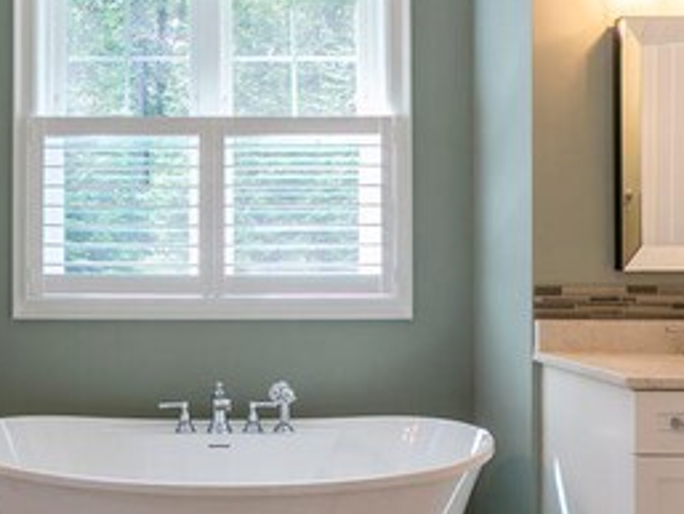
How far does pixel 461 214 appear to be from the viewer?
335 cm

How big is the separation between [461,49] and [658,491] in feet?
5.87

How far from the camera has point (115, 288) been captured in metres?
3.08

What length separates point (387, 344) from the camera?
3.27 meters

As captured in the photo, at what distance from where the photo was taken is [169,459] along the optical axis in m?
2.84

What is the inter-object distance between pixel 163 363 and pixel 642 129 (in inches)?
70.2

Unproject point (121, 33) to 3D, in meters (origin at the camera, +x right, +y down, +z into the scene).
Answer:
(-0.87, -0.89, 3.21)

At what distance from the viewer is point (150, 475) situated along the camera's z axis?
2824 millimetres

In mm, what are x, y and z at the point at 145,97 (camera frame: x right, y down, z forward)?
(-776, -629, 3202)

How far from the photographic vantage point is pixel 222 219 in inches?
125

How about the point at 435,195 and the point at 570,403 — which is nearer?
the point at 570,403

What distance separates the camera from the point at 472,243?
3.34 metres

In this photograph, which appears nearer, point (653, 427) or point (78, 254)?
point (653, 427)

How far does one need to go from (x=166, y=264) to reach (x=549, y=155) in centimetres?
137

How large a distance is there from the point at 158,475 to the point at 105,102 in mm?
1448

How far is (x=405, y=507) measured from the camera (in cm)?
223

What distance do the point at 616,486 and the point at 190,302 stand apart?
155cm

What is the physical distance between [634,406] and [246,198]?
61.1 inches

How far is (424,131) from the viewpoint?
10.9ft

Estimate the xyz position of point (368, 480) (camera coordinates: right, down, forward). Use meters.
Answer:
(0.06, 0.57, 2.17)
